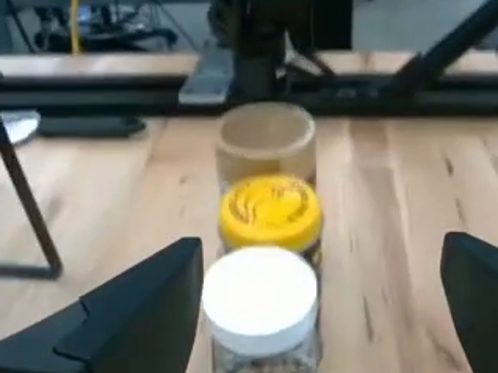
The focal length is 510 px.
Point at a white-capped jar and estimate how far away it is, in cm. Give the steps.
Pixel: (259, 287)
Edge pixels: (213, 349), (318, 344)
Apparent size = √((318 - 213)² + (349 - 344)²) = 105 px
Physical size ≈ 4.2 cm
Depth = focal length · physical size / apparent size = 510 · 4.2 / 105 = 20.4 cm
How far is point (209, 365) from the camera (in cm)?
29.8
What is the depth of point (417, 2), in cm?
331.6
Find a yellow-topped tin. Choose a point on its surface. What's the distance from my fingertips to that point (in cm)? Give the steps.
Where the fingertips would meet: at (330, 259), depth ≈ 11.0 cm
Yellow-topped tin: at (270, 204), depth ≈ 24.2 cm
Forward = object depth - fingertip depth = 24.2 - 11.0 = 13.2 cm
Right of the fingertips ≈ -1.6 cm
Down from the fingertips ≈ -0.3 cm
Straight-line distance = √(forward² + right² + down²) = √(13.2² + (-1.6)² + (-0.3)²) = 13.3 cm
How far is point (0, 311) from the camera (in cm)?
34.3
